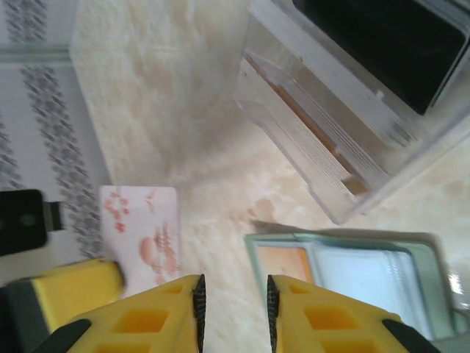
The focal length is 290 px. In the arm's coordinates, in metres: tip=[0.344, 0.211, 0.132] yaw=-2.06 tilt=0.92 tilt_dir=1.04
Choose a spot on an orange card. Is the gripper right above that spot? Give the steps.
Orange card: pixel (282, 265)
Where the gripper would land: (407, 188)
Gap right in the image: about -0.085 m
Gap up in the image: about -0.109 m
Image right, in the arm's axes = (cos(yaw), sin(yaw)) = (cos(-2.06), sin(-2.06)) = (-0.470, -0.883)
Image up, in the arm's axes = (-sin(yaw), cos(yaw)) = (0.883, -0.470)
Move = gap right * image right + gap up * image up = -0.085 * (-0.470, -0.883) + (-0.109) * (0.883, -0.470) = (-0.056, 0.126) m
Target = tip + move = (0.344, 0.211) + (-0.056, 0.126) = (0.288, 0.337) m
Distance to move = sqrt((-0.056)^2 + 0.126^2) = 0.138 m
Lined up (within 0.02 m)? 0.138 >= 0.02, so no
